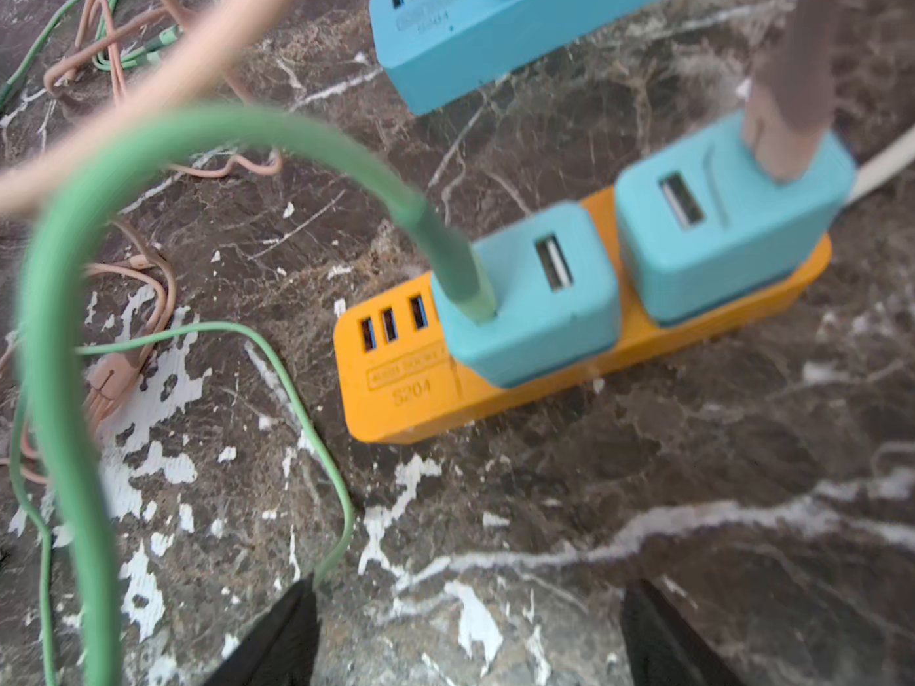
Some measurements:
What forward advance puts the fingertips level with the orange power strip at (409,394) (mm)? Counting only the direction the gripper points, the orange power strip at (409,394) is ahead of the jaw tips by 63 millimeters.
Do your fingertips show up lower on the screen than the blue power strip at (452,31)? Yes.
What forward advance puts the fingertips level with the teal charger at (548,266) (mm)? Counting only the direction the gripper points, the teal charger at (548,266) is ahead of the jaw tips by 30 millimeters.
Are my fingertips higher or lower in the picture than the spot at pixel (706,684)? The fingertips are higher in the picture.
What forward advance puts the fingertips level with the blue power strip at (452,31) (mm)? Counting only the direction the gripper points, the blue power strip at (452,31) is ahead of the jaw tips by 154 millimeters.
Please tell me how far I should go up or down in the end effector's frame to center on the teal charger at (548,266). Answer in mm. In the tool frame, the vertical correction needed to align with the teal charger at (548,266) is 53 millimeters up.
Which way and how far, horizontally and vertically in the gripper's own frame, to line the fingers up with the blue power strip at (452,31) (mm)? The in-plane displacement from the gripper axis to the blue power strip at (452,31) amounts to 8 millimeters left and 104 millimeters up.
